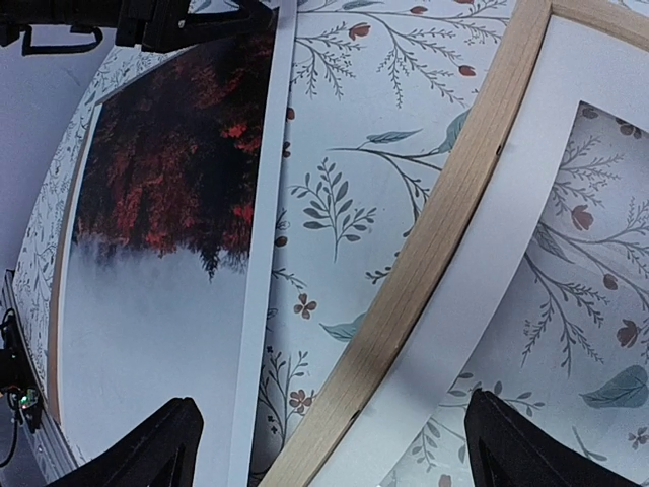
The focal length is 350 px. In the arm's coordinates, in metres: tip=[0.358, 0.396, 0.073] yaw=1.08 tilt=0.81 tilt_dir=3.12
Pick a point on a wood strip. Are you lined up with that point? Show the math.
Wood strip: pixel (366, 360)
Spot straight below the gripper: (372, 395)
Gap right in the picture ≈ -0.001 m
Gap up in the picture ≈ 0.015 m
Picture right, in the arm's axes = (cos(yaw), sin(yaw)) = (cos(1.08), sin(1.08)) = (0.471, 0.882)
Picture up, in the arm's axes = (-sin(yaw), cos(yaw)) = (-0.882, 0.471)
Move = gap right · picture right + gap up · picture up = -0.001 · (0.471, 0.882) + 0.015 · (-0.882, 0.471) = (-0.014, 0.006) m
New position = tip + move = (0.358, 0.396) + (-0.014, 0.006) = (0.344, 0.402) m
Length of the move = √((-0.014)² + 0.006²) = 0.015 m
Lined up (within 0.02 m)? 0.015 < 0.02, so yes
